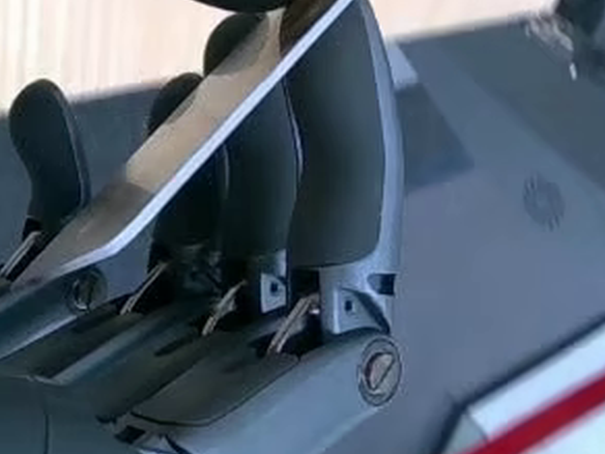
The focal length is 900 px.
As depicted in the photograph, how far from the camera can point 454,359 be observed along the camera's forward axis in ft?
10.119

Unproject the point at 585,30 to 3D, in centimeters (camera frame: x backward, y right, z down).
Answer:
(-222.0, 71.5, -49.9)

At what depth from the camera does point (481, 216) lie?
252.6 centimetres

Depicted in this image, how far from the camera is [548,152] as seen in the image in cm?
143.5

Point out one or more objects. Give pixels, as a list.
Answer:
- thin pale ID card [257, 65]

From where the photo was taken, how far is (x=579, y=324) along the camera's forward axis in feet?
11.822

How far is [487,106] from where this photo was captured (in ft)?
4.994

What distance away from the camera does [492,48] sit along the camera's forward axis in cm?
160.0

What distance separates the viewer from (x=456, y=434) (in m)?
3.410

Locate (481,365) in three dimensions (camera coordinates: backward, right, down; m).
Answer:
(-3.277, 0.657, 0.505)

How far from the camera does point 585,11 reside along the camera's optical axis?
2172 millimetres
